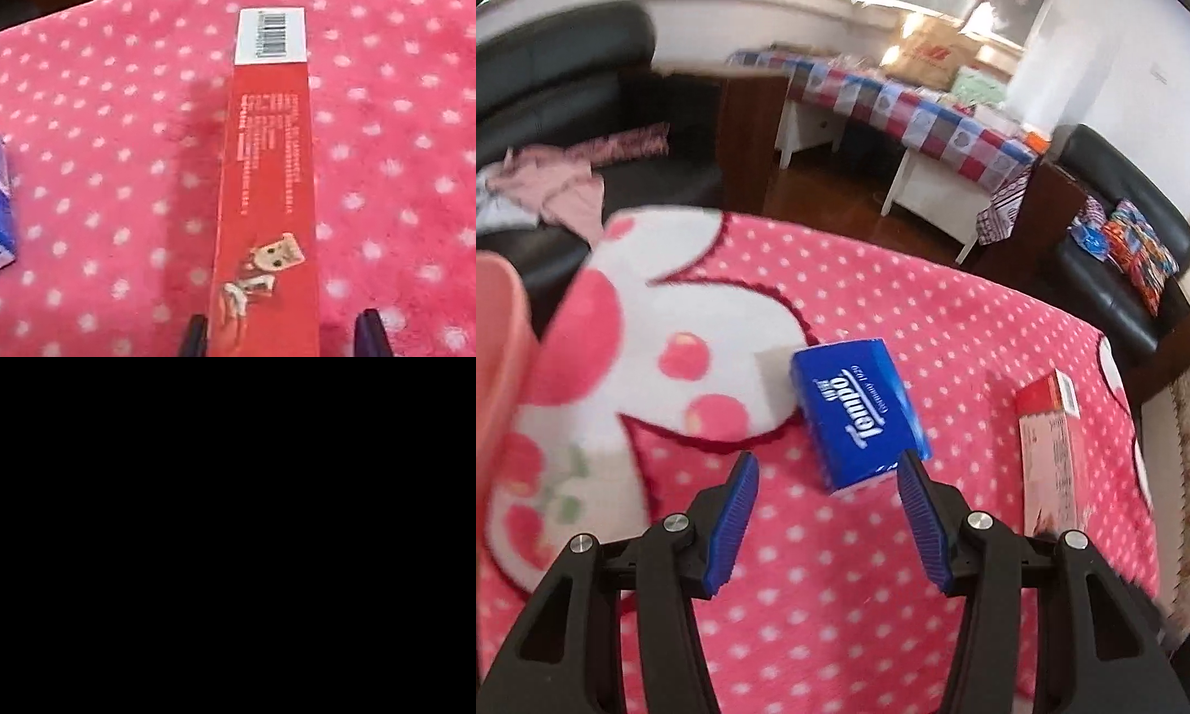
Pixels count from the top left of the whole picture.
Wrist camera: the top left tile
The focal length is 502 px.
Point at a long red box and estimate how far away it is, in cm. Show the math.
Pixel: (269, 223)
Endpoints: (218, 211), (315, 219)
Span in pixels = sqrt((315 - 218)^2 + (219 - 211)^2) = 97 px
Physical span: about 2.3 cm
Depth = focal length * physical span / span in pixels = 502 * 2.3 / 97 = 11.9 cm
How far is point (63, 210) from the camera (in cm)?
18.7
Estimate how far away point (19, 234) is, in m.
0.183
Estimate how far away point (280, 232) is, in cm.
11.3
